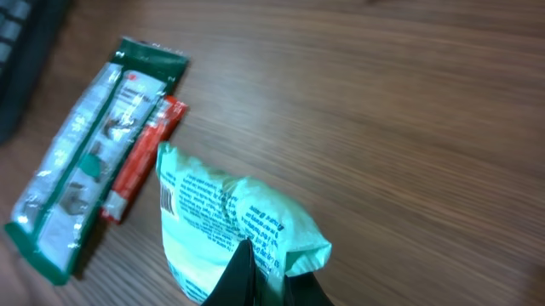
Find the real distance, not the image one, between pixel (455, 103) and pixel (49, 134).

49.0 centimeters

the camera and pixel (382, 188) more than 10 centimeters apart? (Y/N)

Y

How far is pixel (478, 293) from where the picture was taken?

17.6 centimeters

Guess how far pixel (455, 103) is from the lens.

20.8 centimeters

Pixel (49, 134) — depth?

39.0 centimeters

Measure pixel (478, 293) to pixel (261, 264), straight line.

17.7 centimeters

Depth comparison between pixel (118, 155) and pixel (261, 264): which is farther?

Pixel (118, 155)

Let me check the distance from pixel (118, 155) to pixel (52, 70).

25.4 centimeters

